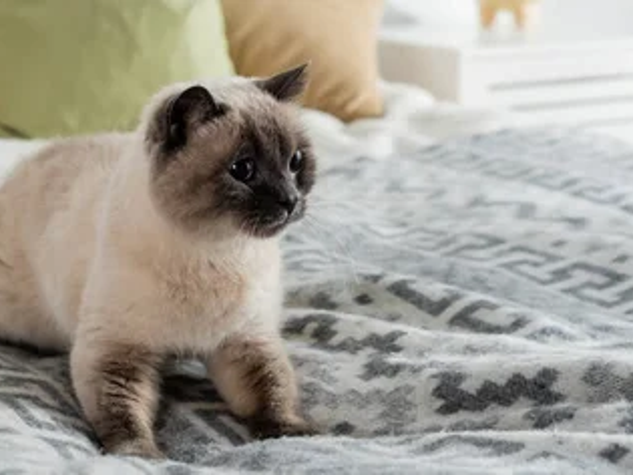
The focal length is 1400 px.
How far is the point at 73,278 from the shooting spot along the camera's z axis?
137cm

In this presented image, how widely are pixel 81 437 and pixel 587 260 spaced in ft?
2.46

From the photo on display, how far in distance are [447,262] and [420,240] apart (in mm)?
156

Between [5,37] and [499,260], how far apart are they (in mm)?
1135

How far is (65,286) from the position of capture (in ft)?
4.53

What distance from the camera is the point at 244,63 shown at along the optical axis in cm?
274

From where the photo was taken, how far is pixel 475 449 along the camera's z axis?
3.54 ft

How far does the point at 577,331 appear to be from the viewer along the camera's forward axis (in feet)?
4.73

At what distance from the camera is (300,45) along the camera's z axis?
273 centimetres

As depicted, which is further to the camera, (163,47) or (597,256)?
(163,47)

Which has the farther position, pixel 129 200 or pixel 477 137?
pixel 477 137

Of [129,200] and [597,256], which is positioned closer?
[129,200]

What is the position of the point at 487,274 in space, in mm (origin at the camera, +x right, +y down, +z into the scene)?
(200, 44, 1658)

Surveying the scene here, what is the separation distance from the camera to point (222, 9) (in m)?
2.75

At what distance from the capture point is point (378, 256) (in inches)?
70.5

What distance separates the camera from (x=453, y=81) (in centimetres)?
307

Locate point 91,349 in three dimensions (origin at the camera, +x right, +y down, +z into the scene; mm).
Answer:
(-205, 102, 1266)

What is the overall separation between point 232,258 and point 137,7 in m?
1.30

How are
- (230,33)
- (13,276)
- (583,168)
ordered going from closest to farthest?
(13,276)
(583,168)
(230,33)

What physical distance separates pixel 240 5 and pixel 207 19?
21cm

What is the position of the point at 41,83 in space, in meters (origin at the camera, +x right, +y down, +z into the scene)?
(-0.48, -0.27, 2.43)

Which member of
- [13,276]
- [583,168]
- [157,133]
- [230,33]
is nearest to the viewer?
[157,133]

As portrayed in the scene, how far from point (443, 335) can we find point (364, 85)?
1402mm
